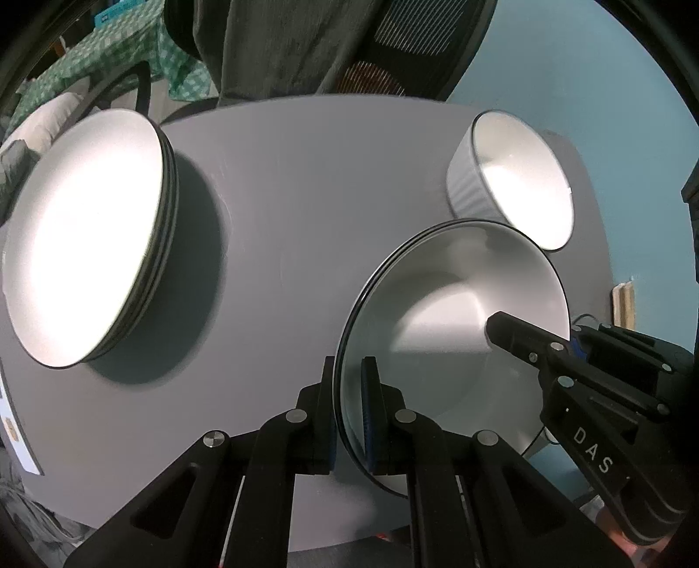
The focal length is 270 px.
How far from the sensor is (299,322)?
0.172 m

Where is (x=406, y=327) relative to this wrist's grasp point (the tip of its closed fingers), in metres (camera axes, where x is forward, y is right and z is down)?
(0.013, 0.033, -0.017)

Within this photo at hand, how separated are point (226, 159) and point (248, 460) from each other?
0.612 ft

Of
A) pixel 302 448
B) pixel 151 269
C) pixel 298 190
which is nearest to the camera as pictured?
pixel 302 448

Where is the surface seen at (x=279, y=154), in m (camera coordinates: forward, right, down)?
(0.171, -0.049, -0.102)

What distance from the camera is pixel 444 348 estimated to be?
0.149 m

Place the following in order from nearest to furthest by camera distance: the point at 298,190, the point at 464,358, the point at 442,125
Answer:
the point at 464,358, the point at 298,190, the point at 442,125

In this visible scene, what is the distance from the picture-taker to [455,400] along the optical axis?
151 millimetres

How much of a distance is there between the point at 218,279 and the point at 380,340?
109 millimetres

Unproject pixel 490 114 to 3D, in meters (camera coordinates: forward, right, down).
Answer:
(0.154, 0.113, -0.143)

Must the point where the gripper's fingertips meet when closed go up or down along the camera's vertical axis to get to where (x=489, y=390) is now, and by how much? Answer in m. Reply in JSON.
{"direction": "down", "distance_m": 0.025}

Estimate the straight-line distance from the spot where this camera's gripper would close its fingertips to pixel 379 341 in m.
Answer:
0.021

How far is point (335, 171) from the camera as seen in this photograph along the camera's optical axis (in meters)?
0.179

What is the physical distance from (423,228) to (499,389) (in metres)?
0.126

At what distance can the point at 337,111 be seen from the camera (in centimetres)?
18.1

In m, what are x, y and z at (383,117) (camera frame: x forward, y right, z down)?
(0.189, 0.030, -0.149)

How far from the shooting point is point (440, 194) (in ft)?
0.645

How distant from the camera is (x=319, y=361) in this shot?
0.572ft

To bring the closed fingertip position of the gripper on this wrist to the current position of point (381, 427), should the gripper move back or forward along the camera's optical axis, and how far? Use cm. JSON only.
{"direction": "back", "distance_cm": 5.7}

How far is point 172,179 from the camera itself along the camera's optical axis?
11.7 cm

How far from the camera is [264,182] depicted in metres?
0.169

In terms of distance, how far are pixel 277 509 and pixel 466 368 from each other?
0.140 m

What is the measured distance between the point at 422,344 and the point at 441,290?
3.2 centimetres

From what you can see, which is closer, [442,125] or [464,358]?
[464,358]

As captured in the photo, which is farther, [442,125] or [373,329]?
[442,125]

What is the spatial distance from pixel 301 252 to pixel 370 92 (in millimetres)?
280

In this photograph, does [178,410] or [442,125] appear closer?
[178,410]
